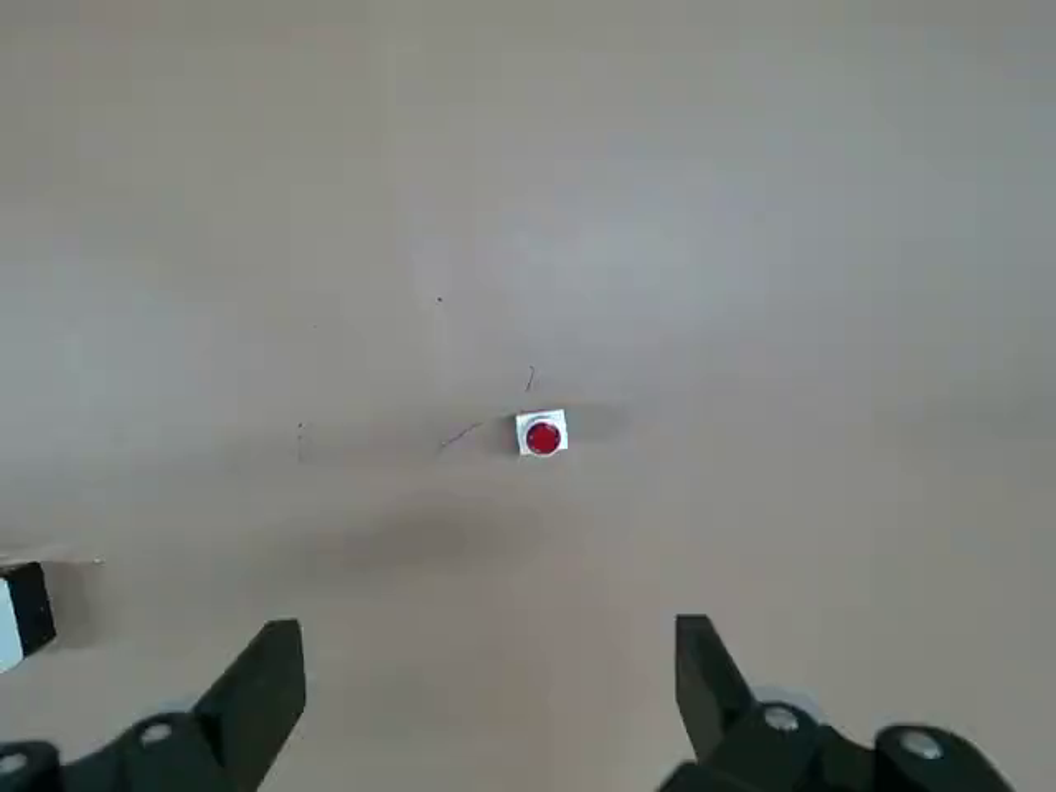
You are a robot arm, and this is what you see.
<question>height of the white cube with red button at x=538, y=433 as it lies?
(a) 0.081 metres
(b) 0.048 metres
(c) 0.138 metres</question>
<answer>a</answer>
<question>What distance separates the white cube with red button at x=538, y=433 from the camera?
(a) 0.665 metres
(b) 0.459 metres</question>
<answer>b</answer>
